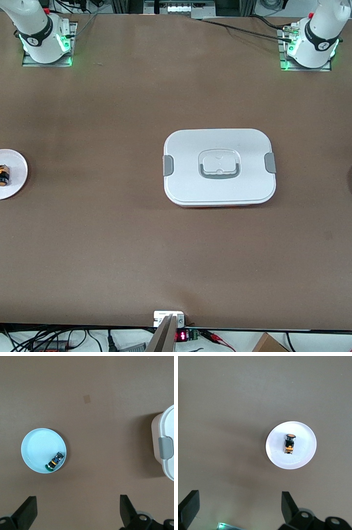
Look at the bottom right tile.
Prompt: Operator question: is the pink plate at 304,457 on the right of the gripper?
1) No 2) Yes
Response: 2

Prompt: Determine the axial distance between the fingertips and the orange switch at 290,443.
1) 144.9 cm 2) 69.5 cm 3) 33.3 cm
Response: 3

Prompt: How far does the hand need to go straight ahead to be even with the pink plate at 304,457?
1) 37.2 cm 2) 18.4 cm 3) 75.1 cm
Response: 1

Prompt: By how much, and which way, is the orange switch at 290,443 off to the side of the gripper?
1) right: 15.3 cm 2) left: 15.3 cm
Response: 1

